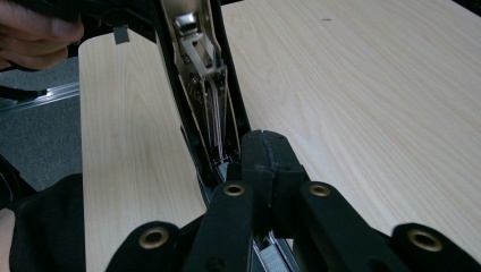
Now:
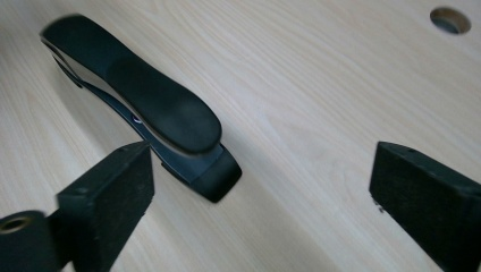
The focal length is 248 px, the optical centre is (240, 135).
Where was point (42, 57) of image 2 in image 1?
[181, 164]
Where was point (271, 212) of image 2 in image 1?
out of view
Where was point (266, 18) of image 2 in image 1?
[450, 184]
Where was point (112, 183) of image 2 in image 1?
on the gripper
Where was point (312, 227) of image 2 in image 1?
out of view
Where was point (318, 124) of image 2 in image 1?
out of view
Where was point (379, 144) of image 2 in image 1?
on the gripper
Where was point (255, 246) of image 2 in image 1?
out of view
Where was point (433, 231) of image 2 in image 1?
on the gripper
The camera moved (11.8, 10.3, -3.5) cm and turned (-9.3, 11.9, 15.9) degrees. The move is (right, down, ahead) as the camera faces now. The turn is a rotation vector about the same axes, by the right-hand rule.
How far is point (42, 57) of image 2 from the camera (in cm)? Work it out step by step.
Match in image 1: (181, 164)
Lens distortion: small
Corrected for the turn = (181, 164) rotated by (9.3, -11.9, -15.9) degrees = (130, 148)
Disparity in y = 148 - 57 = 91 px
Pixels from centre = 148 - 135 = 13 px
Depth = (focal length * move down - pixels from centre * move ahead) / disparity = (248 * 10.3 - 13 * (-3.5)) / 91 = (2554.4 - (-45.5)) / 91 = 2599.9 / 91 = 28.6 cm
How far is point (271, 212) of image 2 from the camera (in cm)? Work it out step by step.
Match in image 1: out of view, so can't triangulate
Estimated depth ~ 21.6 cm
